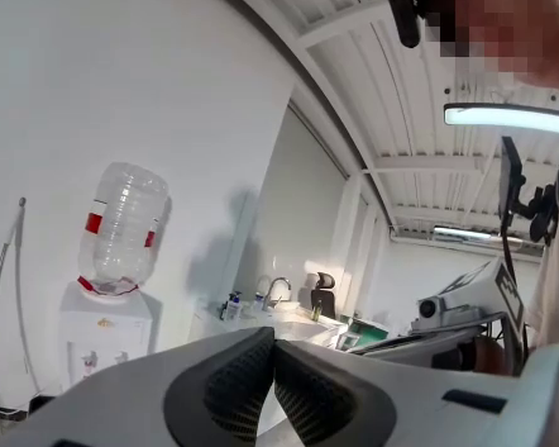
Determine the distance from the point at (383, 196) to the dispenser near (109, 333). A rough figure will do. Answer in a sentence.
From the point at (383, 196) to the dispenser near (109, 333) it is 388 centimetres.

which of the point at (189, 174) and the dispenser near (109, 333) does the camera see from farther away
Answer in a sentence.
As for the point at (189, 174) and the dispenser near (109, 333), the farther away is the point at (189, 174).

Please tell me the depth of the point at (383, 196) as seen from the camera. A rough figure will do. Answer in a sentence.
The distance from the camera to the point at (383, 196) is 330 centimetres.

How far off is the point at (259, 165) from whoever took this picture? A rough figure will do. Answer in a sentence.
The camera sees the point at (259, 165) at a depth of 125 centimetres.

